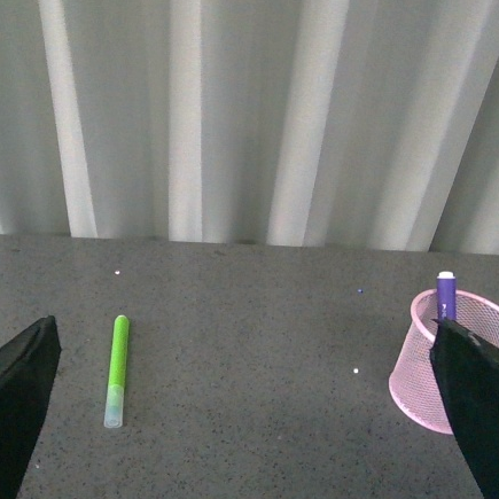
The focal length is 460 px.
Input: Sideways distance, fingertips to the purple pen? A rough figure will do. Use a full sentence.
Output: Compared with the fingertips, the purple pen sits off to the side by 21 cm to the right.
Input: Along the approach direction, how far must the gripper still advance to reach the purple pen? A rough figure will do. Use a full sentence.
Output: Looking down the gripper's axis, the fingertips are behind the purple pen by 25 cm.
